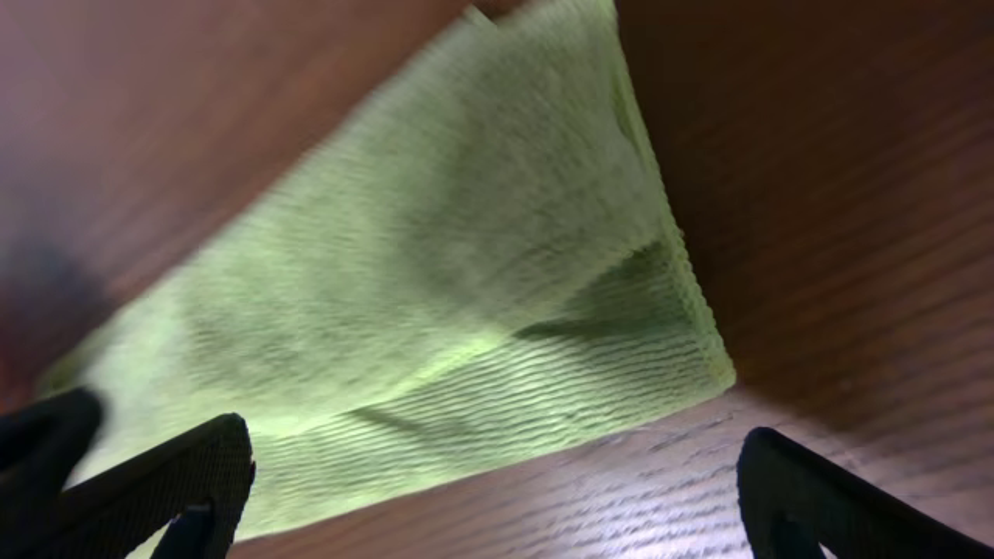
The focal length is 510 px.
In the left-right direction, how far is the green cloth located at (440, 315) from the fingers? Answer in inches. Left by 0.6 in
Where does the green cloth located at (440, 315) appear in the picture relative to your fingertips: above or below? Above
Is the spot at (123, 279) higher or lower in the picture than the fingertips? Higher
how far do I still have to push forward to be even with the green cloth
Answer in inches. 2.5 in
